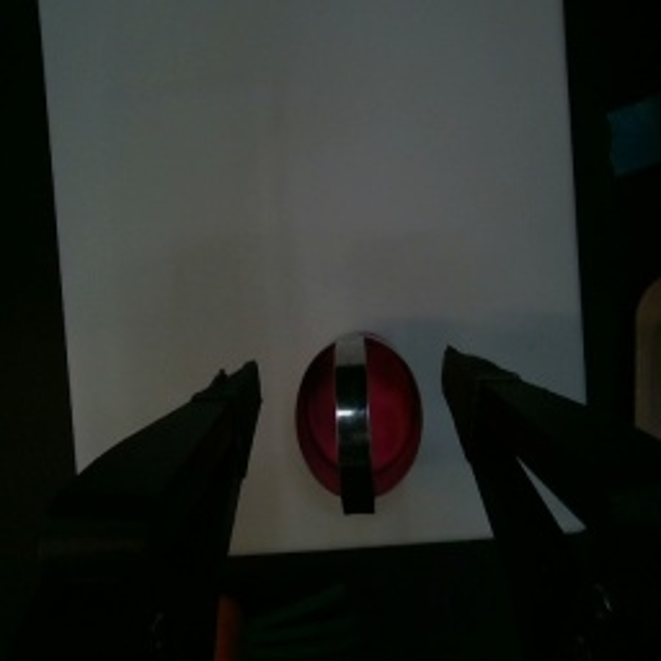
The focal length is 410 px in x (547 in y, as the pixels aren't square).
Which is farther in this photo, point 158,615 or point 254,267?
point 254,267

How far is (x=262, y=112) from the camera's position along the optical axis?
192 mm

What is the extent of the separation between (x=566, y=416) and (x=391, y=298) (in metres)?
0.104

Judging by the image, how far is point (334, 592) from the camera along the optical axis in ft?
0.632

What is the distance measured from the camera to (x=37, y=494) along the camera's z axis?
209 mm

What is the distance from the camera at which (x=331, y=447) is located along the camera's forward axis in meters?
0.186

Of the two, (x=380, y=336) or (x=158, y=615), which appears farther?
(x=380, y=336)

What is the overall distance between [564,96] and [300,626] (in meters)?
0.219

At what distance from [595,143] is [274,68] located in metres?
0.148

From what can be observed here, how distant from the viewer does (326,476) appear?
7.02 inches

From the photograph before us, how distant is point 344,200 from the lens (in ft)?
0.622

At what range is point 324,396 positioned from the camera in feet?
0.608

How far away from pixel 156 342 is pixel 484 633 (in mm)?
191

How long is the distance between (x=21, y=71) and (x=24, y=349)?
10.5 cm

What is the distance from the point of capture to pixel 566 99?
179 millimetres

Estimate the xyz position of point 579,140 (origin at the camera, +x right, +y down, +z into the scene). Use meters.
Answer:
(0.113, -0.064, 0.179)

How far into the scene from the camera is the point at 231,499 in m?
0.117

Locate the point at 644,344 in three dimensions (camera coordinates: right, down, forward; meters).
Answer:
(0.140, 0.004, 0.177)

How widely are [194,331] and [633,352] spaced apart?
204 millimetres

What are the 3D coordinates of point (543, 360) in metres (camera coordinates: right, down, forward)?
(0.099, 0.010, 0.184)
